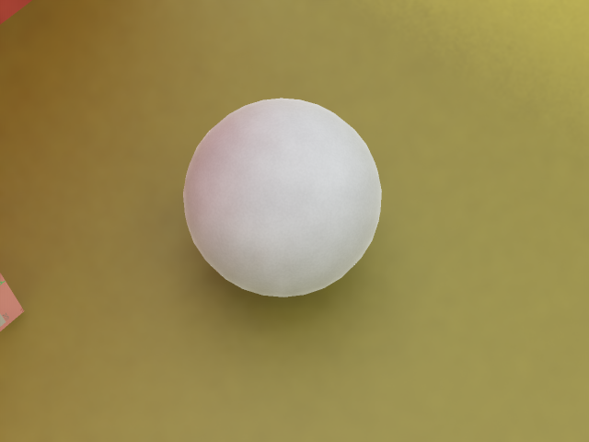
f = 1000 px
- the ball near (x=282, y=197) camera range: 12.2 inches
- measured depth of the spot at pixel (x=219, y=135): 12.8 inches
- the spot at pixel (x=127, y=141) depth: 15.5 inches
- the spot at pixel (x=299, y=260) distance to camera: 12.5 inches
